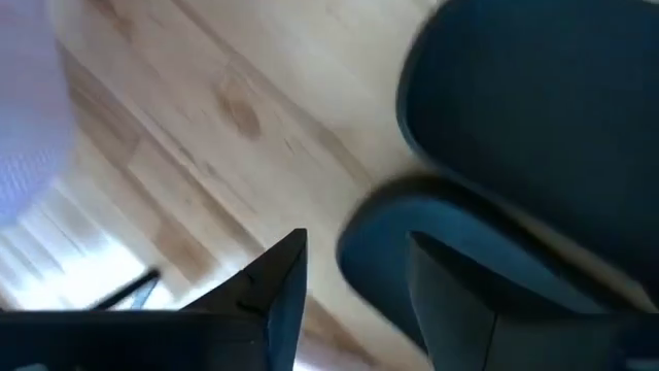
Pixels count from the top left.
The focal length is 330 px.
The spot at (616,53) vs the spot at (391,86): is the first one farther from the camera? No
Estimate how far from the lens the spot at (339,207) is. 20.8 cm
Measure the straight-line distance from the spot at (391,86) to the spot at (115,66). 20.2 cm
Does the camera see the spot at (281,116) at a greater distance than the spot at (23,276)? No
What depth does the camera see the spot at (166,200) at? 26.3 cm
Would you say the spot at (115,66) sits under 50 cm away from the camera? Yes
